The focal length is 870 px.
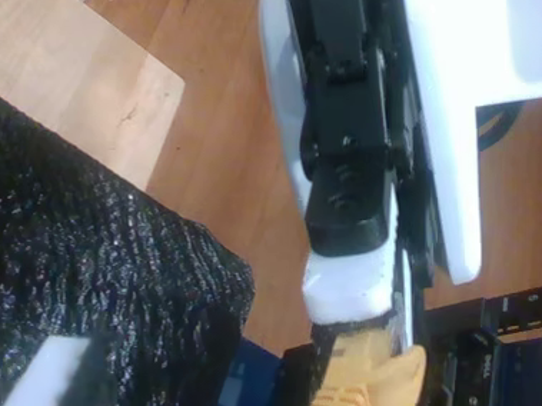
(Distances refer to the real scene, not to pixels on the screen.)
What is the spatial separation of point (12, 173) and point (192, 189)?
1.27 meters

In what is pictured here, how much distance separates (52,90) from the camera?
69.8cm

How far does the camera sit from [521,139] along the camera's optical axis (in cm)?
265.8

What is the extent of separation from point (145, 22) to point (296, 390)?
1.27m

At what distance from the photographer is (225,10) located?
2.01 meters

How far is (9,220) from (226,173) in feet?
4.45

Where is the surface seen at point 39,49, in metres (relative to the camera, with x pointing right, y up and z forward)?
(-0.183, 0.122, 0.701)

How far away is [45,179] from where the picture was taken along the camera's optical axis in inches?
22.21

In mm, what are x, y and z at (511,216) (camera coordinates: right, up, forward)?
(701, -41, 2511)

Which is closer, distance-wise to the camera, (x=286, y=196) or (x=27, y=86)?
(x=27, y=86)

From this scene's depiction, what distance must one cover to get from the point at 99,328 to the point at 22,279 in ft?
0.20

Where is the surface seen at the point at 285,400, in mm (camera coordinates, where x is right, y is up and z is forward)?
(12, -159, 716)

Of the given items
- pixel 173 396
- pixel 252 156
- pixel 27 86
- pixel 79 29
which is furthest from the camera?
pixel 252 156

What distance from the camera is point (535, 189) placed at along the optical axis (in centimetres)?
263.7

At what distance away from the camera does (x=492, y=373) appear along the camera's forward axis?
551 mm

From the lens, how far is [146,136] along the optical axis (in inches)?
29.76

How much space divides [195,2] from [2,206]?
147.9 centimetres

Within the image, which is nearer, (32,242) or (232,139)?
(32,242)

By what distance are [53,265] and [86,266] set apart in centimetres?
2.3

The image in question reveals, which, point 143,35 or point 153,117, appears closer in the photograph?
point 153,117

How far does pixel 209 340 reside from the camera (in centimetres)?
62.6

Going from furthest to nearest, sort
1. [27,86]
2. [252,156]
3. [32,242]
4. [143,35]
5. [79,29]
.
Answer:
[252,156] > [143,35] > [79,29] > [27,86] > [32,242]

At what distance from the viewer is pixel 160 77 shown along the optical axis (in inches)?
30.67
